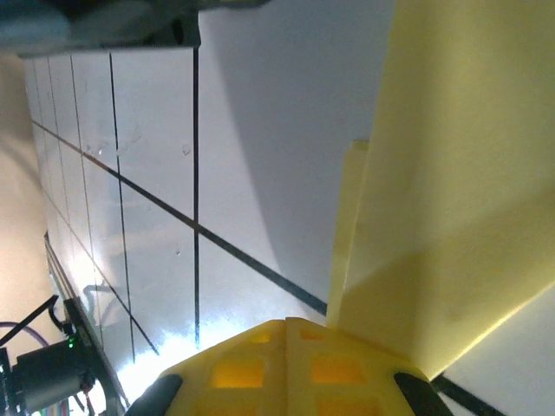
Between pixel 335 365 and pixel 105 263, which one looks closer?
pixel 335 365

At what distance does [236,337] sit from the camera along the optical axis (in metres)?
0.079

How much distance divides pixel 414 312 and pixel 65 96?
0.336m

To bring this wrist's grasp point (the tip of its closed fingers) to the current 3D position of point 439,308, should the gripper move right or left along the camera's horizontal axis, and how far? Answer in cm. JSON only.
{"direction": "right", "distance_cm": 2.7}

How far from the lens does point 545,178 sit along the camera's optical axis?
1.85 inches

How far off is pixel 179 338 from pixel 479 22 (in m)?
0.175

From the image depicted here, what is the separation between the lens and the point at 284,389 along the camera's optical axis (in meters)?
0.060

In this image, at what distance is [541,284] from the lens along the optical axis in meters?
0.051

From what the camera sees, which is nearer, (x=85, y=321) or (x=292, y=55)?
(x=292, y=55)

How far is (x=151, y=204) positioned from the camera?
0.176 metres

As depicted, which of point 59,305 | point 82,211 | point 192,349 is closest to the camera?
point 192,349

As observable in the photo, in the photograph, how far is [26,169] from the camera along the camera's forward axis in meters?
0.568

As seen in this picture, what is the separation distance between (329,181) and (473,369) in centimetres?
4.8

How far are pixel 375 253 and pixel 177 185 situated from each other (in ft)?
0.344

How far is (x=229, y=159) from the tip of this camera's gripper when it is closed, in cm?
5.8

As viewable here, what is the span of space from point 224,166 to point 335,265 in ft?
0.179

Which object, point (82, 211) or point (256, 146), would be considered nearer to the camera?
point (256, 146)

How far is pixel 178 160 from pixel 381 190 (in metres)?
0.103

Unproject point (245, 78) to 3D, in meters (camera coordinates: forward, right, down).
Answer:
(0.101, -0.009, -0.039)

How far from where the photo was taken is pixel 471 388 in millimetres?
63

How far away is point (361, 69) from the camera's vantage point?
0.071 metres

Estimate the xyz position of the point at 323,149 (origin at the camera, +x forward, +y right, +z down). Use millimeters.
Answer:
(82, 11, -15)

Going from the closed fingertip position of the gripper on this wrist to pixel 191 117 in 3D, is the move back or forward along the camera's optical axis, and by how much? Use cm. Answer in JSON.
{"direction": "forward", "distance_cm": 3.7}

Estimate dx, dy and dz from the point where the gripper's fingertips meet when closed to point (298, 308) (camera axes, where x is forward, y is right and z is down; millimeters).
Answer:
(5, 4, -6)

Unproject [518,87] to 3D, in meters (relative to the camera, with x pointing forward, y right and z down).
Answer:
(0.046, 0.033, -0.017)

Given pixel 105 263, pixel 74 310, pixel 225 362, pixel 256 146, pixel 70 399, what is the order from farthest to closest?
pixel 74 310
pixel 70 399
pixel 105 263
pixel 256 146
pixel 225 362

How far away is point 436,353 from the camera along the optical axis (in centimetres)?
6.4
